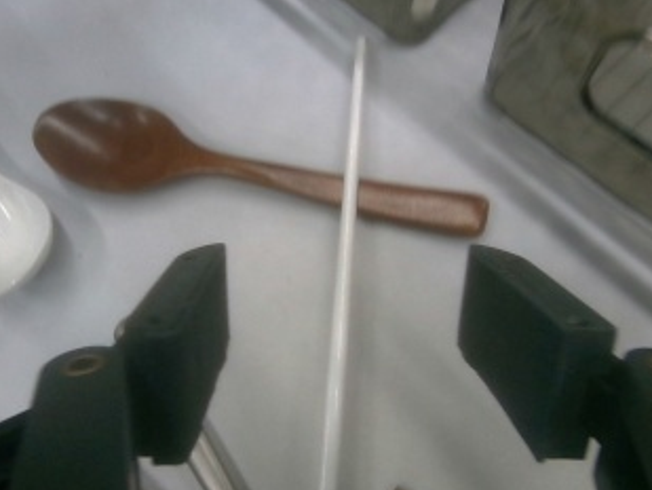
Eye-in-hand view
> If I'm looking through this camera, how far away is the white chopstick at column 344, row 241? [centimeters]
Roughly 17.0 cm.
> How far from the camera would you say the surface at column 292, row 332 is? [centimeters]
Roughly 16.4 cm.
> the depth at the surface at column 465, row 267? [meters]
Roughly 0.162 m.
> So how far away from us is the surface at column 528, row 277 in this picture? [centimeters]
Roughly 8.6 cm.
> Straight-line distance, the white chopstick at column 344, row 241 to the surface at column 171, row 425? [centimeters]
Roughly 10.9 cm.
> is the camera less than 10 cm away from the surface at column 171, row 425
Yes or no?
Yes.
